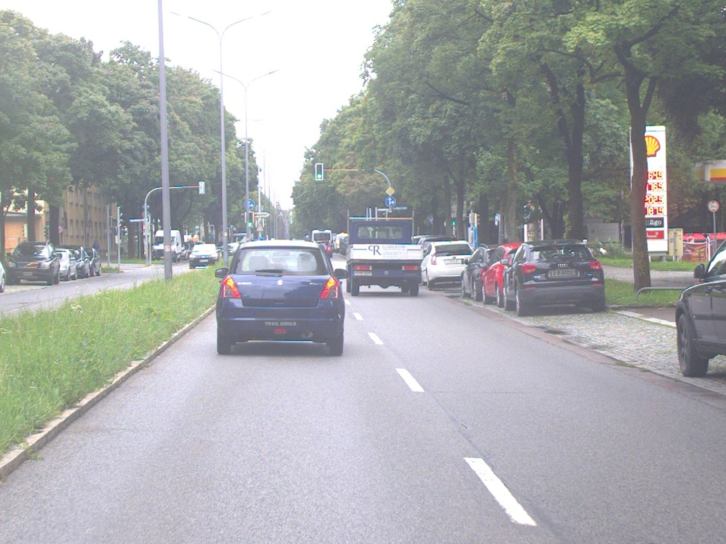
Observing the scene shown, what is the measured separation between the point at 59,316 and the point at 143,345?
39.9 inches

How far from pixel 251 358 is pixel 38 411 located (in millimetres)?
10089

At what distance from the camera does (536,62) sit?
135 feet

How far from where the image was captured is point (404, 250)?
1931 inches

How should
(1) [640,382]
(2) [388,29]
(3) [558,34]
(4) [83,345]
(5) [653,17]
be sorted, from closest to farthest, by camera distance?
(4) [83,345], (1) [640,382], (5) [653,17], (3) [558,34], (2) [388,29]

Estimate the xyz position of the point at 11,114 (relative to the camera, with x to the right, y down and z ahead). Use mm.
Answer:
(-14041, -6246, 71871)

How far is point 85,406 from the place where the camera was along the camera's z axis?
15.0m

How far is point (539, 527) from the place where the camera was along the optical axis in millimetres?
9777

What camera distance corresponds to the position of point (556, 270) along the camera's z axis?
119 feet

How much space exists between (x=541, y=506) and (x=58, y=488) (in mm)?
2927

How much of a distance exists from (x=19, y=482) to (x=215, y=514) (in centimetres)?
167

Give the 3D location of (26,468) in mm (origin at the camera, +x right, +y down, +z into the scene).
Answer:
(-2153, 1251, 11513)

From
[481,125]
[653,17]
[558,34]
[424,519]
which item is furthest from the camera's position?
[481,125]

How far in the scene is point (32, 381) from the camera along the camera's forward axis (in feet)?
46.5

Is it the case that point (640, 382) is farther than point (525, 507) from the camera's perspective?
Yes

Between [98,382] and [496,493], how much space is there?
16.6 ft

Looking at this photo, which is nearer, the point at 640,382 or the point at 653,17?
the point at 640,382

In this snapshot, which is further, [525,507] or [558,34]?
[558,34]

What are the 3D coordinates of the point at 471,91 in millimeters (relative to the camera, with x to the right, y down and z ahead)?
(3630, -5989, 60554)

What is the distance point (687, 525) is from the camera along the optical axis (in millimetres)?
9959

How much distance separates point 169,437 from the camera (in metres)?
14.0

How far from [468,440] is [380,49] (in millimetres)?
47334

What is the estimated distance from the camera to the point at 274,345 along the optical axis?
2316 centimetres
